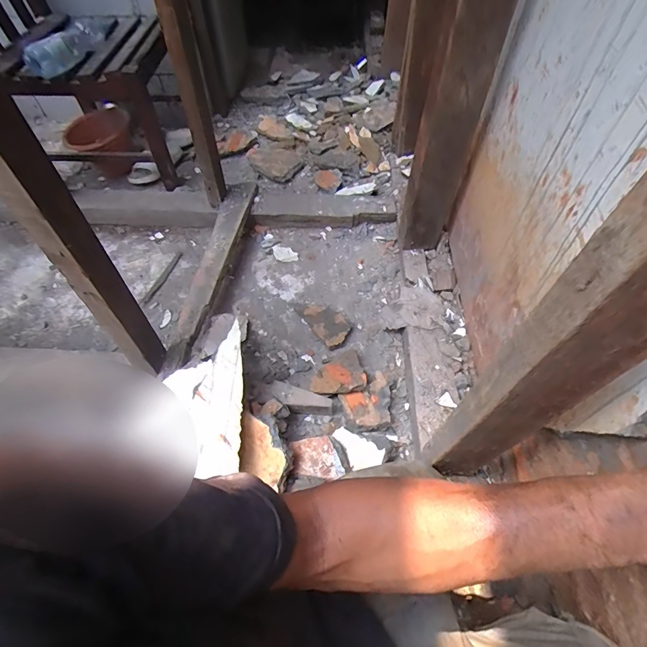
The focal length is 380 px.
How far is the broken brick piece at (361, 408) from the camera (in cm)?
94.8
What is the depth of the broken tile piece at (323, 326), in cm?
111.5
